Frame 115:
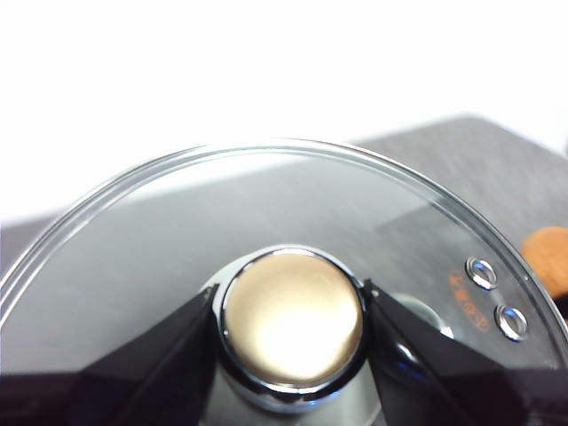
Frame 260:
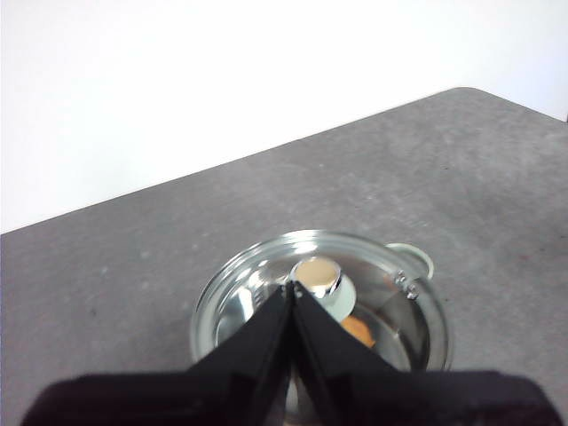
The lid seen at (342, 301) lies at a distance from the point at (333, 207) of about fifteen inches.
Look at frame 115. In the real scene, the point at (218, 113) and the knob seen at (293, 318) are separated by twenty-seven inches, point to point.
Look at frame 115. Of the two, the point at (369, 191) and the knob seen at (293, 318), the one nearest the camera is the knob seen at (293, 318).
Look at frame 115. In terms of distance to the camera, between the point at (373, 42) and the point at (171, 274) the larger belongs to the point at (373, 42).
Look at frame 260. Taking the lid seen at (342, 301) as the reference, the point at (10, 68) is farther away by nine inches.
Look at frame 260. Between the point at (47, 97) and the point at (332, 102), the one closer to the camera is the point at (47, 97).
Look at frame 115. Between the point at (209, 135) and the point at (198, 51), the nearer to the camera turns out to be the point at (198, 51).
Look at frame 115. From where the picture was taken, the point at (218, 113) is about twenty-nine inches away.
